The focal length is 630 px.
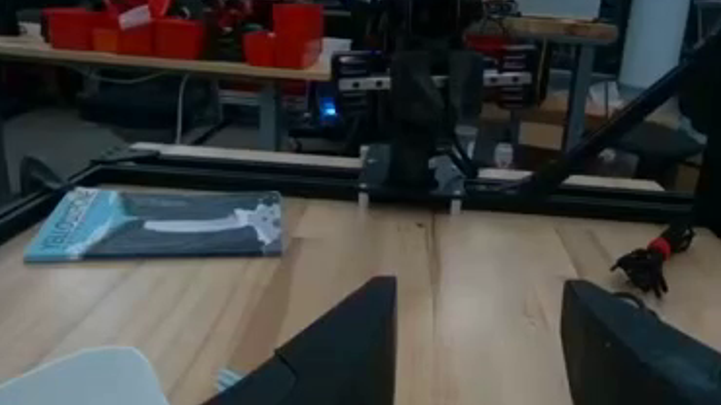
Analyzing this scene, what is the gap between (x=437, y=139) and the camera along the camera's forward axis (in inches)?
28.02

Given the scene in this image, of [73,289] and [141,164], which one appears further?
[141,164]

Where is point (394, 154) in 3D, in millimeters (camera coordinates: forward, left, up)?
(722, -41, 54)

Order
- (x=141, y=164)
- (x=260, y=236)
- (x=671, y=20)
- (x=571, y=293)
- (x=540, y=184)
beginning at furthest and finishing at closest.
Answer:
(x=671, y=20) → (x=141, y=164) → (x=540, y=184) → (x=260, y=236) → (x=571, y=293)

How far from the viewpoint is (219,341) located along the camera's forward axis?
470mm

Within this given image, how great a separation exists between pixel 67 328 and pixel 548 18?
5.458 feet

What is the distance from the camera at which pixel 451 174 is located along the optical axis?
29.17 inches

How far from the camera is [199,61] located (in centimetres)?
208.4

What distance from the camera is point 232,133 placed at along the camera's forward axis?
344.8cm

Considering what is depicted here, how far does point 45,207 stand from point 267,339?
343mm

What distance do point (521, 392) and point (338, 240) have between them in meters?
0.269

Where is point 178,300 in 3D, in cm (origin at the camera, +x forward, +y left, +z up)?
(52.3, 14.4, -7.9)

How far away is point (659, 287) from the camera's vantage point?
1.801 feet

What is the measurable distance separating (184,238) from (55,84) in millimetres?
3646

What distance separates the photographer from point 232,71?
1998mm

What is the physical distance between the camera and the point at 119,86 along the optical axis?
9.884 ft

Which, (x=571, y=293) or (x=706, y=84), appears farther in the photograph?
(x=706, y=84)

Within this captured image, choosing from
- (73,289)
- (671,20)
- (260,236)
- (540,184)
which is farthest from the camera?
(671,20)

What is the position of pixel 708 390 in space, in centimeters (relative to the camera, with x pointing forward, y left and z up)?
(6.3, -3.7, -2.0)

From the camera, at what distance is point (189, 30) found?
6.861 feet

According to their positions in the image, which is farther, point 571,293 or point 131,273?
point 131,273

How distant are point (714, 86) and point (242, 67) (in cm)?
155.6

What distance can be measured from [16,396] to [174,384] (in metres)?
0.105
